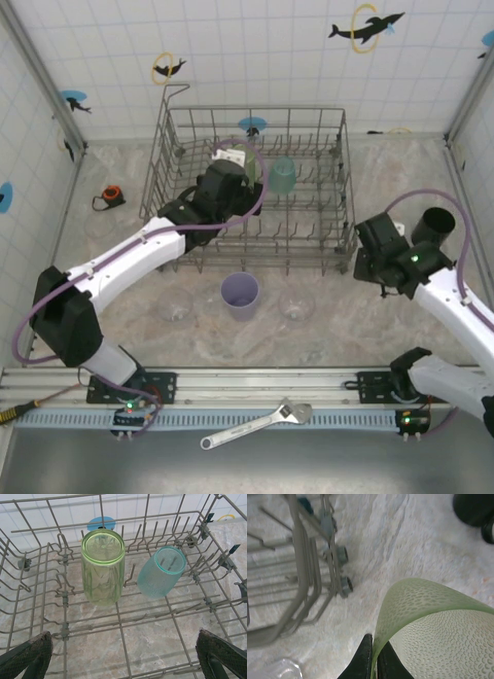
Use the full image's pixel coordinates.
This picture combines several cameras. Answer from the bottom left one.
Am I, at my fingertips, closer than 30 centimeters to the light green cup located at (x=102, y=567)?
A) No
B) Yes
B)
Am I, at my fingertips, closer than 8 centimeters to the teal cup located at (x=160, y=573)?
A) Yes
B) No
B)
